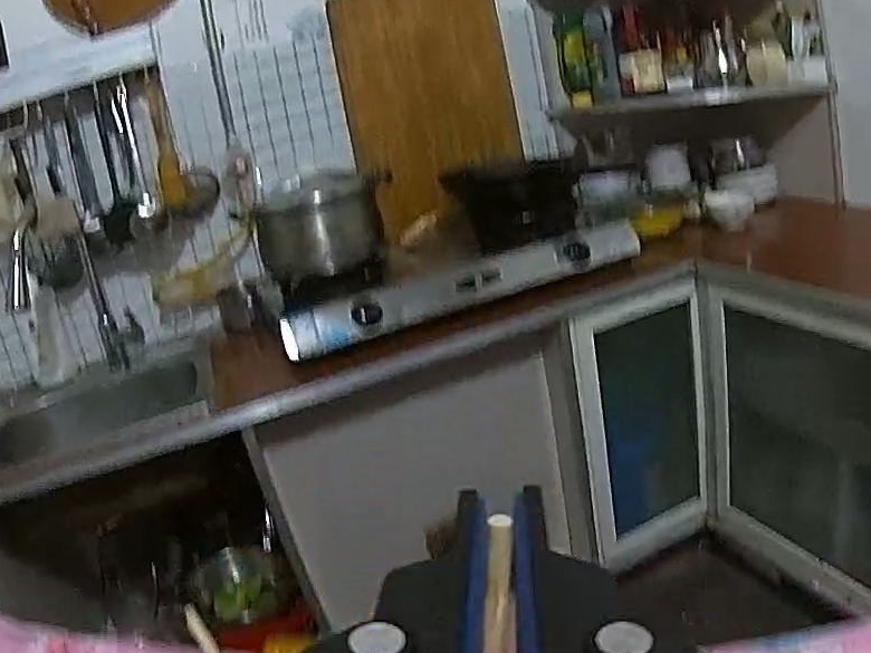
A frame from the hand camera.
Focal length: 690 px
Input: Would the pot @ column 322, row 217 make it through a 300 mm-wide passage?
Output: yes
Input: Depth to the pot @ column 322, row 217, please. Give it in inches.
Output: 46.8 in
